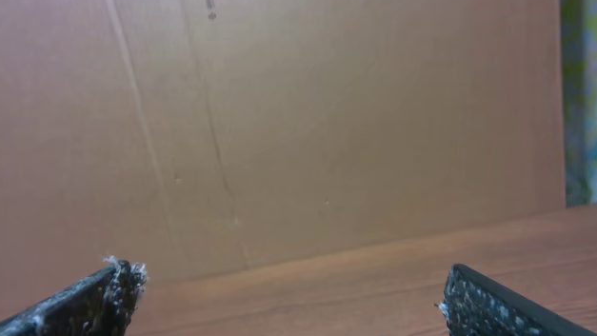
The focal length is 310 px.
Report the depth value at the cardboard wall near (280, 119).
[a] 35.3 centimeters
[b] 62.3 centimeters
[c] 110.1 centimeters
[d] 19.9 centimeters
b
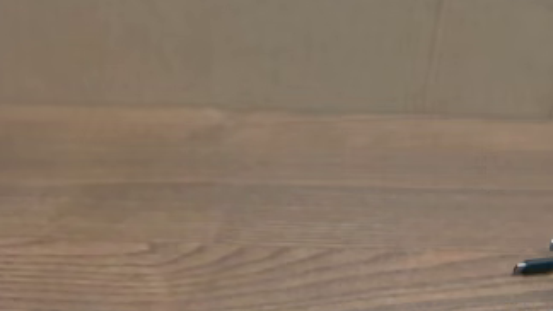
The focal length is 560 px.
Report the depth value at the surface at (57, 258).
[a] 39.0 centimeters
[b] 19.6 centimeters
a
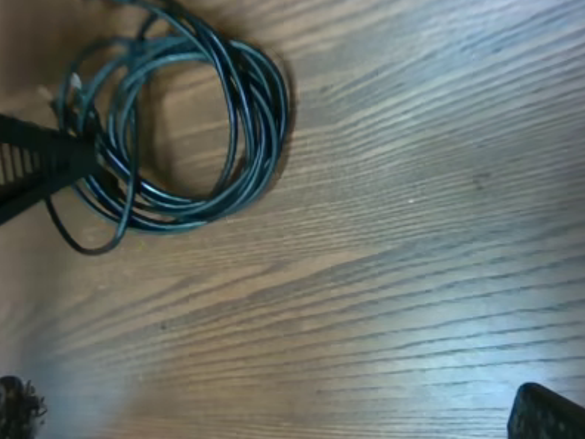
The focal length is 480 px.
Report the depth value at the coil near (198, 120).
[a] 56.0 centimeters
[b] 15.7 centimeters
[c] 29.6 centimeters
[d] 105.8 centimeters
c
